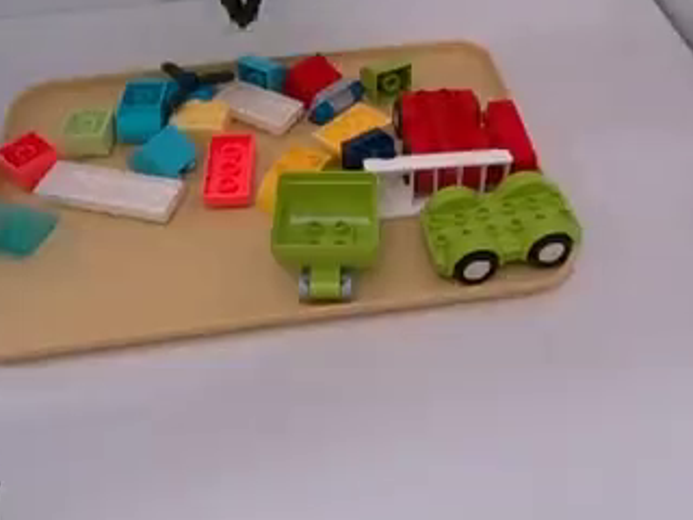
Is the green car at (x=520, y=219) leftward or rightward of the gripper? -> Right
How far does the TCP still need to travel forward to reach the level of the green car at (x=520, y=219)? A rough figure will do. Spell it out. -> Forty centimetres
